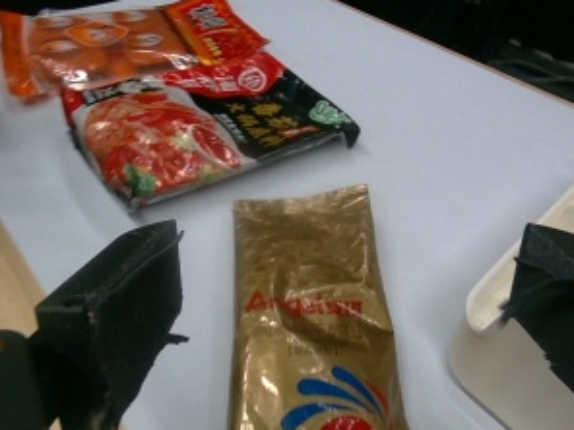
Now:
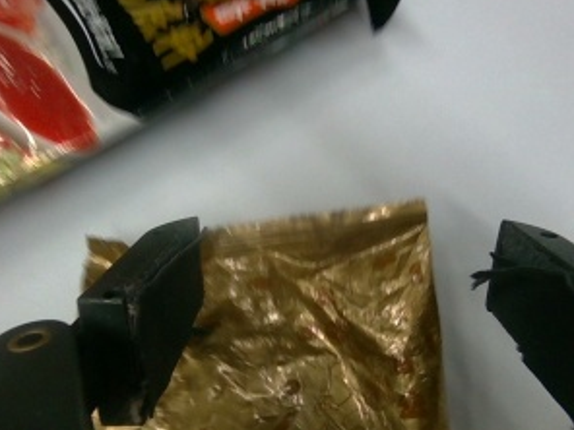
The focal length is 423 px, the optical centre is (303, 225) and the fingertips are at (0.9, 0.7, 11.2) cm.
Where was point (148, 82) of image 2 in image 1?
[260, 150]
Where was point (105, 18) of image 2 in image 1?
[239, 130]
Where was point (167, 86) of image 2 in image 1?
[268, 152]
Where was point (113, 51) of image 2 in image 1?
[243, 140]
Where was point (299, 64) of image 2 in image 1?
[316, 158]
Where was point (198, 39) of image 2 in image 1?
[278, 139]
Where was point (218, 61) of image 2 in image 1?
[287, 146]
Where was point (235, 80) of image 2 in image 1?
[287, 161]
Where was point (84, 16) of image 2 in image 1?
[231, 128]
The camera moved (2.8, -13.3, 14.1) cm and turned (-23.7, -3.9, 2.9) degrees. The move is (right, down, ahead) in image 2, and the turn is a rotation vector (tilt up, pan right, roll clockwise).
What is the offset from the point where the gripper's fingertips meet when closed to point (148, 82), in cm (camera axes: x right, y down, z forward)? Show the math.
In image 1: (260, 150)
Lens distortion: small
With the camera's turn undone = (260, 150) rotated by (23.7, 3.9, -2.9) degrees = (275, -54)
Parallax in y = -54 - 82 = -136 px
Pixels from centre = -54 - 225 = -279 px
Depth = (focal length * move down - pixels from centre * move ahead) / parallax = (423 * (-13.3) - (-279) * 14.1) / (-136) = (-5625.9 - (-3933.9)) / (-136) = -1692 / (-136) = 12.4 cm
Right of the camera = (x - centre x) * depth / focal length = (148 - 303) * 12.4 / 423 = -4.5 cm
Down from the camera = (y - centre y) * depth / focal length = (82 - 225) * 12.4 / 423 = -4.2 cm
Offset = (right, down, depth) - fingertips = (-4.5, -4.2, 12.4) - (0.9, 0.7, 11.2) = (-5.4, -4.9, 1.2) cm
Is that point where the fingertips would close? no
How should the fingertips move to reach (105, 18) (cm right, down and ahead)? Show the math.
In image 1: (239, 130)
Lens distortion: small
With the camera's turn undone = (239, 130) rotated by (23.7, 3.9, -2.9) degrees = (248, -80)
Parallax in x = 248 - 105 = 143 px
Pixels from centre = 248 - 303 = -55 px
Depth = (focal length * move right - pixels from centre * move ahead) / parallax = (423 * 2.8 - (-55) * 14.1) / 143 = (1184.4 - (-775.5)) / 143 = 1959.9 / 143 = 13.7 cm
Right of the camera = (x - centre x) * depth / focal length = (105 - 303) * 13.7 / 423 = -6.4 cm
Down from the camera = (y - centre y) * depth / focal length = (18 - 225) * 13.7 / 423 = -6.7 cm
Offset = (right, down, depth) - fingertips = (-6.4, -6.7, 13.7) - (0.9, 0.7, 11.2) = (-7.3, -7.4, 2.5) cm
Is that point where the fingertips would close? no
